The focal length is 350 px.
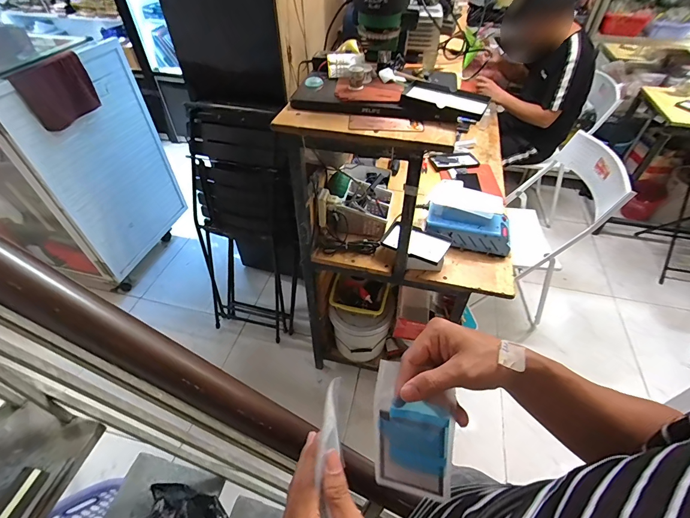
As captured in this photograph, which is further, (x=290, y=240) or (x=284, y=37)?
(x=290, y=240)

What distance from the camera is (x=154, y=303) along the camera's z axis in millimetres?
1773

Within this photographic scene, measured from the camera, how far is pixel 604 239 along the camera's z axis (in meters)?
1.768

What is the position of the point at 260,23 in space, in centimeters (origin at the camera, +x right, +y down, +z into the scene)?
(-30.2, -83.7, 123.0)

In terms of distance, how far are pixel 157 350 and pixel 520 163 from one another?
1868 mm

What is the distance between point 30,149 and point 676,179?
2.615m

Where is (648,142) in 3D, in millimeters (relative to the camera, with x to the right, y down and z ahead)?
(1520, -584, 1732)

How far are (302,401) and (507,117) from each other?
1575 millimetres

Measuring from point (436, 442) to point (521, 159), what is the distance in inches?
67.98

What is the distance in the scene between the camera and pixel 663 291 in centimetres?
156.9

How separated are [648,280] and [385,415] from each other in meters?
1.874

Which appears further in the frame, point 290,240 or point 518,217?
point 518,217

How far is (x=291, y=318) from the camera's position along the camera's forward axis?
160.4 cm

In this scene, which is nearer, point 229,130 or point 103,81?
point 229,130

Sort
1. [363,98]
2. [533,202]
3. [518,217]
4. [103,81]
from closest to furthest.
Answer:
[363,98], [103,81], [518,217], [533,202]

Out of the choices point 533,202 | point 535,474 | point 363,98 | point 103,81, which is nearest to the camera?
point 363,98

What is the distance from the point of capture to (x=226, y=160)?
122.2 centimetres

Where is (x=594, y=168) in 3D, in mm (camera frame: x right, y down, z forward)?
(861, -311, 1194)

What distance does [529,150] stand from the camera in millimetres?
1681

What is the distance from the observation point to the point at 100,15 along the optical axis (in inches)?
79.76

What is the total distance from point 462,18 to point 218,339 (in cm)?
163.8

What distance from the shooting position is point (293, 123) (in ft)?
2.483

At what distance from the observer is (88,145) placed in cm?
131.6
